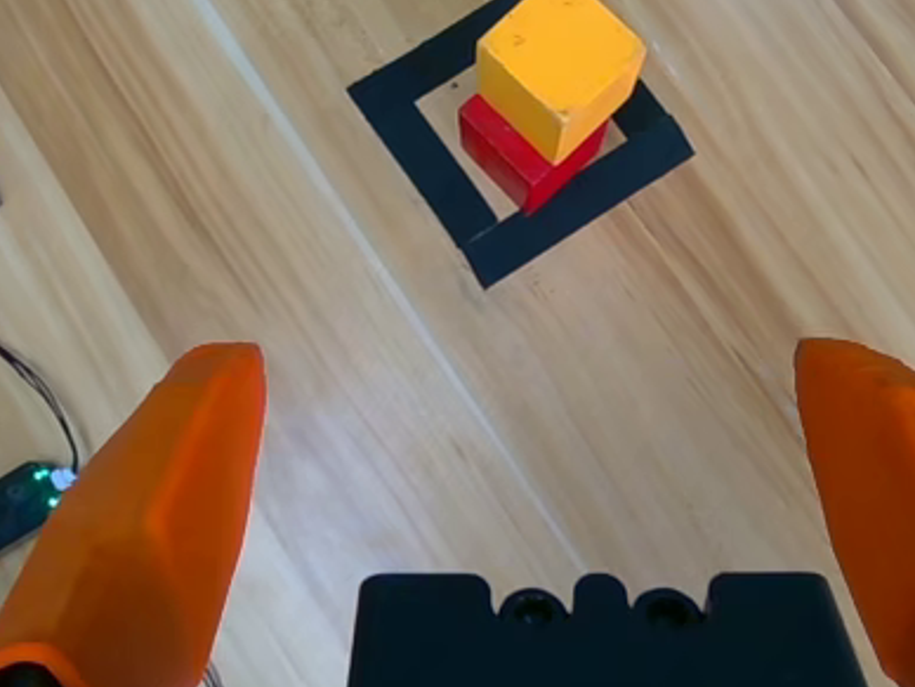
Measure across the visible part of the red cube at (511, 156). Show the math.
True size ≈ 4.7 cm
Opposite edges: (462, 146), (578, 170)
Size in pixels = √((578 − 462)² + (170 − 146)²) = 118 px
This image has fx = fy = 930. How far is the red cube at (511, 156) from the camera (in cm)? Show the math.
Distance = focal length × true size / size in pixels = 930 × 4.7 / 118 = 37.0 cm
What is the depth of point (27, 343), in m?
0.362
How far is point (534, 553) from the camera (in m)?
0.350
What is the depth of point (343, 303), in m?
0.365
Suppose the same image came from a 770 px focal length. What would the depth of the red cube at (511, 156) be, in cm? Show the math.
Distance = focal length × true size / size in pixels = 770 × 4.7 / 118 = 30.7 cm
